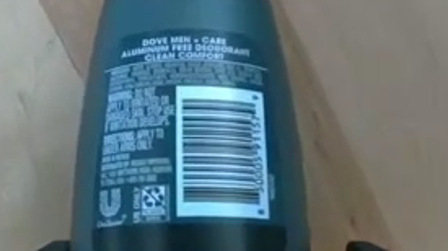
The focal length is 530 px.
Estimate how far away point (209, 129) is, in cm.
8.8
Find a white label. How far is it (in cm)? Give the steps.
Pixel: (220, 113)
Opposite edges: (222, 87), (222, 215)
Span in pixels = 215 - 87 = 128 px
Actual span ≈ 2.2 cm
Depth = focal length · actual span / span in pixels = 530 · 2.2 / 128 = 9.1 cm
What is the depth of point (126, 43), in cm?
9.4
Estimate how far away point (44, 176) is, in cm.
12.0
